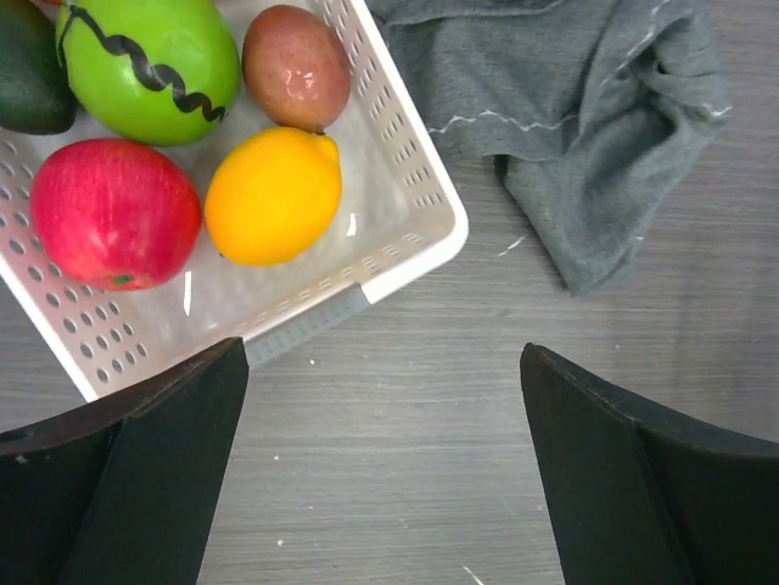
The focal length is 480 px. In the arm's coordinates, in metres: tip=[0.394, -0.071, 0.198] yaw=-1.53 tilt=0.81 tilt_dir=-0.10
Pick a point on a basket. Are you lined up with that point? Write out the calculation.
Basket: pixel (398, 226)
Where the gripper would land if lowered straight down: (358, 313)
Gap right in the picture ~ 0.033 m
Gap up in the picture ~ 0.049 m
Picture right, in the arm's axes = (cos(yaw), sin(yaw)) = (cos(-1.53), sin(-1.53)) = (0.041, -0.999)
Picture up, in the arm's axes = (-sin(yaw), cos(yaw)) = (0.999, 0.041)
Move = gap right * picture right + gap up * picture up = 0.033 * (0.041, -0.999) + 0.049 * (0.999, 0.041) = (0.050, -0.031) m
Target = tip + move = (0.394, -0.071) + (0.050, -0.031) = (0.444, -0.102) m
Distance to move = sqrt(0.050**2 + (-0.031)**2) = 0.059 m
Lined up (within 0.02 m)? 0.059 >= 0.02, so no
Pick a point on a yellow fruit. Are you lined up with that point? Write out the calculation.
Yellow fruit: pixel (274, 191)
Where the gripper would land if lowered straight down: (358, 313)
Gap right in the picture ~ -0.042 m
Gap up in the picture ~ 0.061 m
Picture right, in the arm's axes = (cos(yaw), sin(yaw)) = (cos(-1.53), sin(-1.53)) = (0.041, -0.999)
Picture up, in the arm's axes = (-sin(yaw), cos(yaw)) = (0.999, 0.041)
Move = gap right * picture right + gap up * picture up = -0.042 * (0.041, -0.999) + 0.061 * (0.999, 0.041) = (0.059, 0.044) m
Target = tip + move = (0.394, -0.071) + (0.059, 0.044) = (0.453, -0.027) m
Distance to move = sqrt(0.059**2 + 0.044**2) = 0.074 m
Lined up (within 0.02 m)? 0.074 >= 0.02, so no
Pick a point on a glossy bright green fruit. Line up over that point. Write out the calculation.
Glossy bright green fruit: pixel (152, 66)
Where the gripper would land if lowered straight down: (358, 313)
Gap right in the picture ~ -0.094 m
Gap up in the picture ~ 0.114 m
Picture right, in the arm's axes = (cos(yaw), sin(yaw)) = (cos(-1.53), sin(-1.53)) = (0.041, -0.999)
Picture up, in the arm's axes = (-sin(yaw), cos(yaw)) = (0.999, 0.041)
Move = gap right * picture right + gap up * picture up = -0.094 * (0.041, -0.999) + 0.114 * (0.999, 0.041) = (0.110, 0.099) m
Target = tip + move = (0.394, -0.071) + (0.110, 0.099) = (0.504, 0.028) m
Distance to move = sqrt(0.110**2 + 0.099**2) = 0.148 m
Lined up before moving (within 0.02 m)? 0.148 >= 0.02, so no
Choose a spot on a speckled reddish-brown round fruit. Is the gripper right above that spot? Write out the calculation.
Speckled reddish-brown round fruit: pixel (296, 63)
Where the gripper would land if lowered straight down: (358, 313)
Gap right in the picture ~ -0.031 m
Gap up in the picture ~ 0.127 m
Picture right, in the arm's axes = (cos(yaw), sin(yaw)) = (cos(-1.53), sin(-1.53)) = (0.041, -0.999)
Picture up, in the arm's axes = (-sin(yaw), cos(yaw)) = (0.999, 0.041)
Move = gap right * picture right + gap up * picture up = -0.031 * (0.041, -0.999) + 0.127 * (0.999, 0.041) = (0.126, 0.036) m
Target = tip + move = (0.394, -0.071) + (0.126, 0.036) = (0.520, -0.035) m
Distance to move = sqrt(0.126**2 + 0.036**2) = 0.131 m
Lined up (within 0.02 m)? 0.131 >= 0.02, so no
